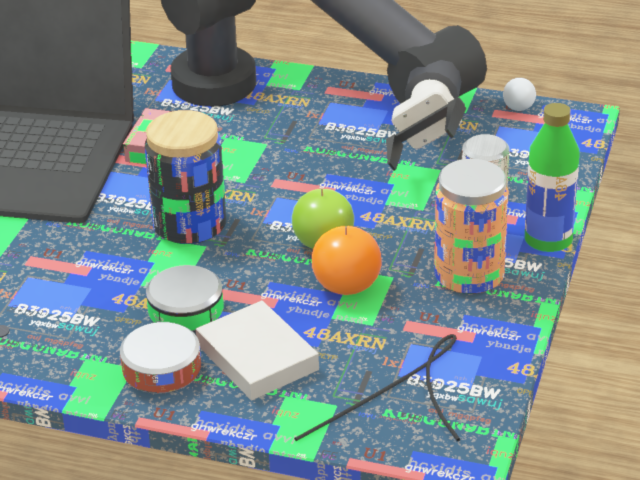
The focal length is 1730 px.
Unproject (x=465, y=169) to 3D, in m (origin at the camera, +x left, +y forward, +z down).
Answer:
(-0.161, 1.915, -0.078)

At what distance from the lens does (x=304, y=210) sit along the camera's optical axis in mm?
1996

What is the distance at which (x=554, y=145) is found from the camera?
6.369 ft

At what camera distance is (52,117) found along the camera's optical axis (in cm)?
226.0

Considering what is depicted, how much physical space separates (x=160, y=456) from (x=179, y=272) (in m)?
0.96

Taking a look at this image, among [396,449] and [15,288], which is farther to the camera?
[15,288]

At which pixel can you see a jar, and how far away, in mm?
(185, 177), 1984 mm

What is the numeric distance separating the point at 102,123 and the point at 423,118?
0.43 metres

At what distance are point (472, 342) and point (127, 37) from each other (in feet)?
2.08

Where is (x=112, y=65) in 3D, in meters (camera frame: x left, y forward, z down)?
(0.266, 2.220, -0.224)

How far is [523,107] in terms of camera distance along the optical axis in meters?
2.25

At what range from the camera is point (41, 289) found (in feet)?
6.51

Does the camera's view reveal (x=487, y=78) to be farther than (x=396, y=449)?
Yes

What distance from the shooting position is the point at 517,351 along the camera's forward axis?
1.88m

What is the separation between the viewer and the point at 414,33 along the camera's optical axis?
2182 millimetres

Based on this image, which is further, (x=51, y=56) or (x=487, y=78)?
(x=487, y=78)

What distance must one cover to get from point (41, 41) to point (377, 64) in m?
1.71

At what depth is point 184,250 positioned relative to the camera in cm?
203.8
